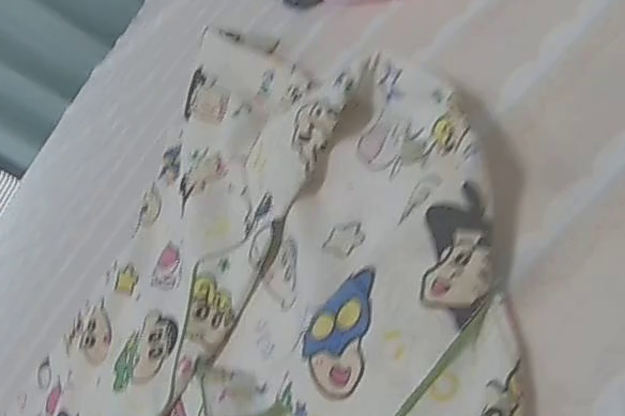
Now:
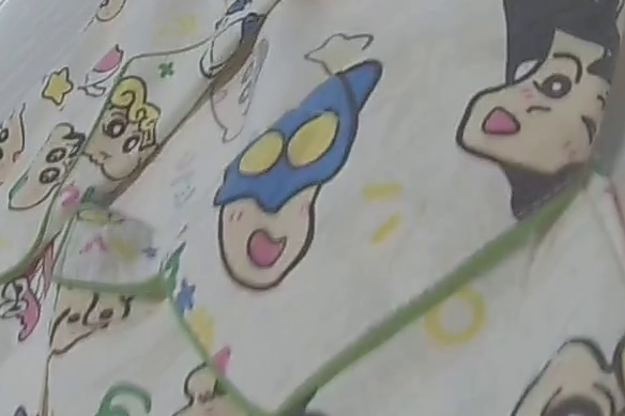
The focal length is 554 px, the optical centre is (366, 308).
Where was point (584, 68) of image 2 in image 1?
[474, 245]
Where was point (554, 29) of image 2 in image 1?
[455, 229]
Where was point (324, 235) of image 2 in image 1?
[370, 362]
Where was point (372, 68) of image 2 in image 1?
[369, 272]
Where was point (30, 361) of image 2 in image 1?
out of view
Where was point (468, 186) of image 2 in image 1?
[432, 322]
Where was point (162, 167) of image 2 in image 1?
[243, 332]
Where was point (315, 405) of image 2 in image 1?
out of view
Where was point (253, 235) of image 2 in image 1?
[331, 370]
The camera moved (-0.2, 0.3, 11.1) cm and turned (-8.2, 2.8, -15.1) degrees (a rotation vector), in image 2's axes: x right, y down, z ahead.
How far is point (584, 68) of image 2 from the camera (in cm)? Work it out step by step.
Match in image 1: (474, 245)
Lens distortion: too large to triangulate
Depth ~ 10.4 cm
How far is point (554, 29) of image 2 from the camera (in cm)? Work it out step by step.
Match in image 1: (455, 229)
Lens distortion: too large to triangulate
Depth ~ 10.4 cm
